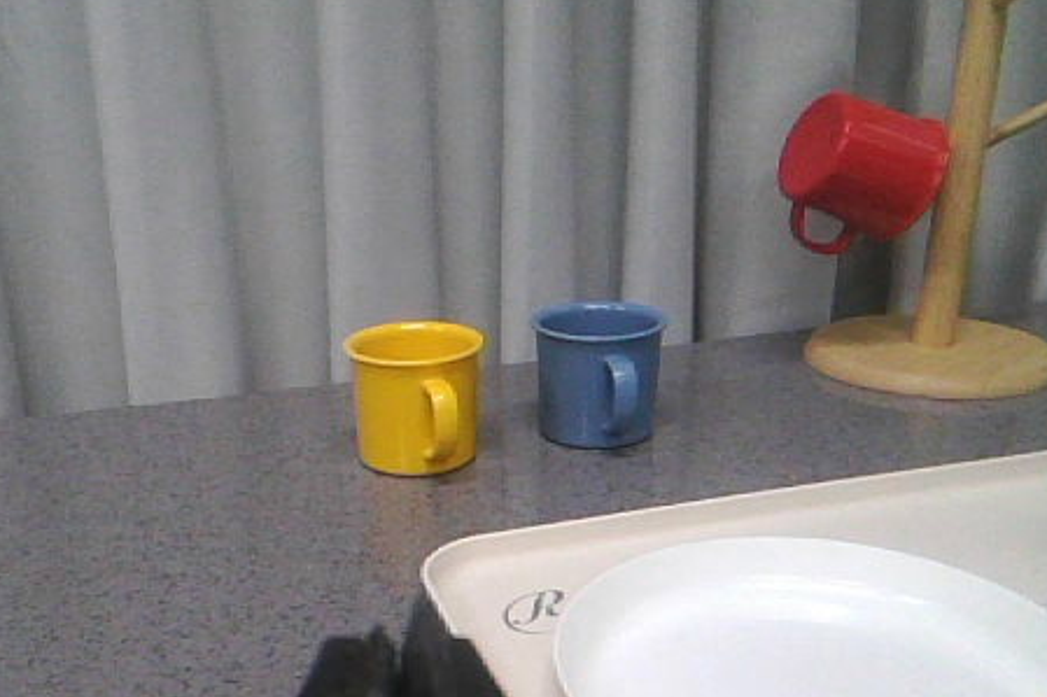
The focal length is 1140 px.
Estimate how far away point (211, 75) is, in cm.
72.0
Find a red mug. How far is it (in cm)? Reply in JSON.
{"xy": [863, 162], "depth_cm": 68.1}
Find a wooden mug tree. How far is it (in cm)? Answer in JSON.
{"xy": [938, 353], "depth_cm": 75.7}
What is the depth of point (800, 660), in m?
0.437
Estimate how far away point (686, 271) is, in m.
0.837
